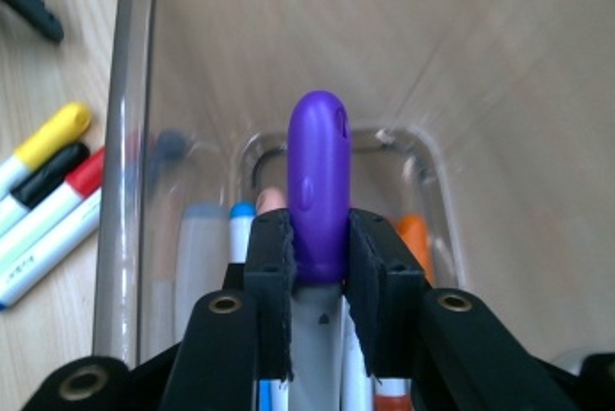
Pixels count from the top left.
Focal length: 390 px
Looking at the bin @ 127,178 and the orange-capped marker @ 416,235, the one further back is the orange-capped marker.
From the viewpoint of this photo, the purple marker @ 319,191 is 10.2 centimeters away.
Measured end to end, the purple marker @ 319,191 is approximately 5.3 centimeters.
